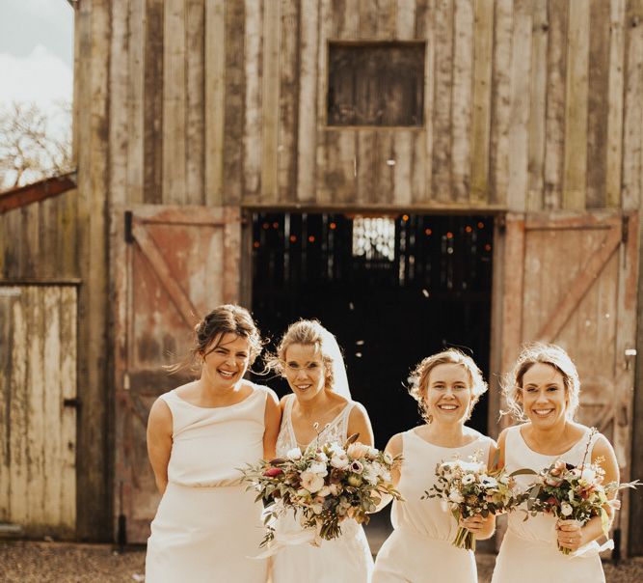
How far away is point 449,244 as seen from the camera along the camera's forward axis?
10680mm

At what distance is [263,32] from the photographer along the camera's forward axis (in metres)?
6.10

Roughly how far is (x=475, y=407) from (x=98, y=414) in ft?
18.0

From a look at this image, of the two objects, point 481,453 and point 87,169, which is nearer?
point 481,453

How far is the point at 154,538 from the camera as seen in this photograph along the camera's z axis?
12.1 feet

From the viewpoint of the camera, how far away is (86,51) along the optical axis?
632cm

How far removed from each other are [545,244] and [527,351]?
2.55 m

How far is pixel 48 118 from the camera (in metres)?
14.2

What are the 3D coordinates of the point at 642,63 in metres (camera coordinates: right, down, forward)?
(2.72, -1.93, 5.97)

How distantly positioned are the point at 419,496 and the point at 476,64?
3.97 meters

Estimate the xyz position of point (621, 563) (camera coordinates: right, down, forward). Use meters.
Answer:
(2.55, 2.31, 6.00)

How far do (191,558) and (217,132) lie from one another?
3.77 m

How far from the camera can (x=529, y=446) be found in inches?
137

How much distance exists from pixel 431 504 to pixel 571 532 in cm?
67

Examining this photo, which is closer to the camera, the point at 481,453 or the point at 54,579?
the point at 481,453

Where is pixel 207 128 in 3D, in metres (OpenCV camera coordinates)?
(-0.99, -1.42, 6.18)

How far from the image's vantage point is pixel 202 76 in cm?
617

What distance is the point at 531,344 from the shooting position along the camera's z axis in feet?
19.9

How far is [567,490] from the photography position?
306cm

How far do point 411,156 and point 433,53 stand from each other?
887 mm

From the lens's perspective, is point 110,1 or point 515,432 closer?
point 515,432
